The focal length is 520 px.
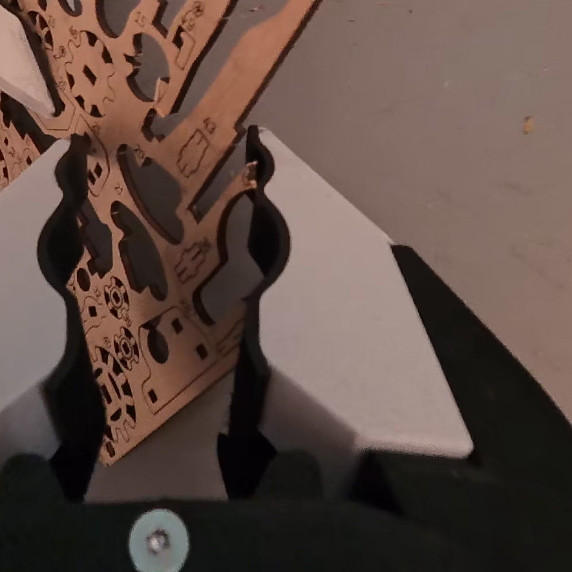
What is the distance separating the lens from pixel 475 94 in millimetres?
158

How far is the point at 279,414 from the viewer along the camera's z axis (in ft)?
0.252

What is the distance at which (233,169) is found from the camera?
0.560ft

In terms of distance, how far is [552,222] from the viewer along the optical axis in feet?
0.506

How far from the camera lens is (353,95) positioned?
0.164 m

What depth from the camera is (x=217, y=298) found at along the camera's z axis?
172 mm
